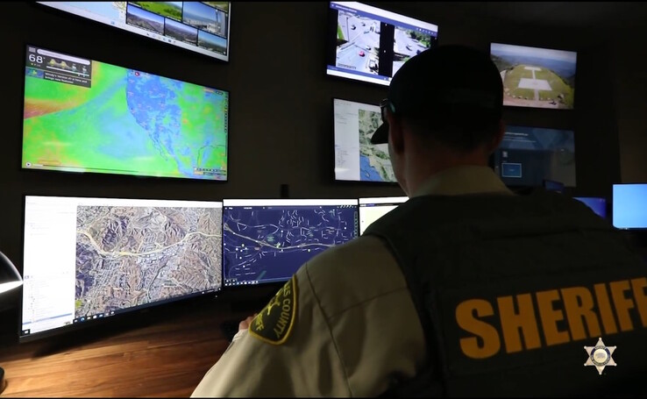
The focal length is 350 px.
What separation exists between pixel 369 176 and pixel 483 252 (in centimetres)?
123

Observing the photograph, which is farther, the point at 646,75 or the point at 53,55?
the point at 646,75

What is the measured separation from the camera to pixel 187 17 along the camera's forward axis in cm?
131

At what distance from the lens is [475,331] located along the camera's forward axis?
1.73ft

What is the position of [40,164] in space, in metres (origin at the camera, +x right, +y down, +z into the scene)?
(-0.85, -0.11, 1.06)

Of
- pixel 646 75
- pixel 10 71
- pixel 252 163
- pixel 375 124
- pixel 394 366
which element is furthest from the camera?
pixel 646 75

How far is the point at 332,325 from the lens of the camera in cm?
52

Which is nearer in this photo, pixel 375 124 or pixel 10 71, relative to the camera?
pixel 10 71

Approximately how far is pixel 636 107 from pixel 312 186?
7.15ft

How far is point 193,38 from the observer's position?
1331mm

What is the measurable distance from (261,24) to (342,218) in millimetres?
901

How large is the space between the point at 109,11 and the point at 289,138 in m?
0.79

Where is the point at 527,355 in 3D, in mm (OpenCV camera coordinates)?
(310, 238, 536)

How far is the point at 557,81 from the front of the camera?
2.29 metres

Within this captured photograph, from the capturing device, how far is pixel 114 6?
1.17 metres

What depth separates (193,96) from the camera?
1.36 metres

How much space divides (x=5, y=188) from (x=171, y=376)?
78cm

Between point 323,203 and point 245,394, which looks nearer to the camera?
point 245,394

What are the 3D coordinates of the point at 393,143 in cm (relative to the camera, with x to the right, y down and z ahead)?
(16, -13, 80)

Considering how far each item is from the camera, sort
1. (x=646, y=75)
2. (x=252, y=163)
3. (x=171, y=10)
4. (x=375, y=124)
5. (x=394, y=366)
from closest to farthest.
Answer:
1. (x=394, y=366)
2. (x=171, y=10)
3. (x=252, y=163)
4. (x=375, y=124)
5. (x=646, y=75)

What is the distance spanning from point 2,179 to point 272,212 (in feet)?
2.73

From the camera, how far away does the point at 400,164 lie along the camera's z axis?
2.63 ft

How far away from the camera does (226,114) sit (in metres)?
1.45
